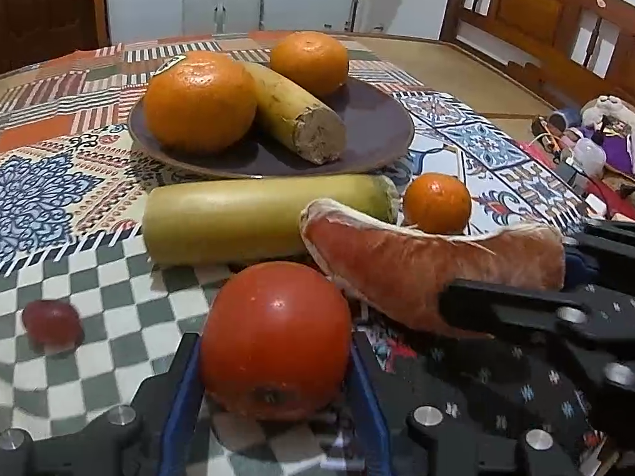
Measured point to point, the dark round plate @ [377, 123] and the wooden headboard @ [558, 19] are one thousand three hundred forty-eight millimetres apart.
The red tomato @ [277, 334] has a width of forty-one millimetres.
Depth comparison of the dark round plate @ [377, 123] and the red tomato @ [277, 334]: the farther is the dark round plate.
